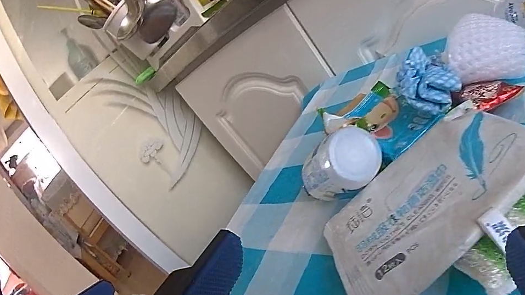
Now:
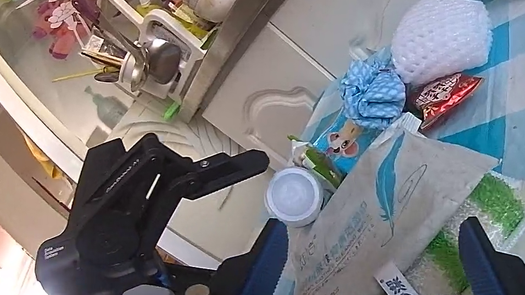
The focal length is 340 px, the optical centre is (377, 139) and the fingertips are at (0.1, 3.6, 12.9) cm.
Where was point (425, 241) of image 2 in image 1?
[521, 193]
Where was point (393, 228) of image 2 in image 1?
[484, 184]
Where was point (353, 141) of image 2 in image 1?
[384, 125]
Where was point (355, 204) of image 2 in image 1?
[429, 168]
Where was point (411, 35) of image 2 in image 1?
[468, 39]
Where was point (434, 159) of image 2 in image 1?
[520, 130]
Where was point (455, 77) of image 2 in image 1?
[496, 83]
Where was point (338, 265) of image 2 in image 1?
[411, 223]
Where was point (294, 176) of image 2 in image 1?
[357, 137]
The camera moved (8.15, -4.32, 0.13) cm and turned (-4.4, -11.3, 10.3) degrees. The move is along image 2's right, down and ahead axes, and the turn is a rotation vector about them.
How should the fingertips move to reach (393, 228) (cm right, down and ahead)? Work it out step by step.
Same point in image 1: (484, 184)
Lens distortion: small
Without the rotation = (484, 184) rotated by (4.4, 11.3, -10.3) degrees = (567, 133)
Parallax in x = 567 - 393 = 174 px
Pixels from centre = 567 - 377 = 190 px
Depth = (focal length × move right - pixels from centre × move ahead) / parallax = (340 × 8.15 - 190 × 0.13) / 174 = (2771 - 24.7) / 174 = 2746.3 / 174 = 15.8 cm
Right of the camera ≈ 0.8 cm
Down from the camera ≈ 4.3 cm
Offset = (right, down, depth) - fingertips = (0.8, 4.3, 15.8) - (0.1, 3.6, 12.9) = (0.7, 0.7, 2.9) cm
If I closed now, would that point be between the fingertips? no
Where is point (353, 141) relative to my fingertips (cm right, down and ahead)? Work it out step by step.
Same point in image 1: (384, 125)
Lens distortion: small
Without the rotation = (384, 125) rotated by (4.4, 11.3, -10.3) degrees = (447, 91)
Parallax in x = 447 - 353 = 94 px
Pixels from centre = 447 - 377 = 70 px
Depth = (focal length × move right - pixels from centre × move ahead) / parallax = (340 × 8.15 - 70 × 0.13) / 94 = (2771 - 9.1) / 94 = 2761.9 / 94 = 29.4 cm
Right of the camera = (x - centre x) × depth / focal length = (353 - 377) × 29.4 / 340 = -2.1 cm
Down from the camera = (y - centre y) × depth / focal length = (141 - 139) × 29.4 / 340 = 0.2 cm
Offset = (right, down, depth) - fingertips = (-2.1, 0.2, 29.4) - (0.1, 3.6, 12.9) = (-2.2, -3.4, 16.5) cm
If I closed now, would that point be between the fingertips? no
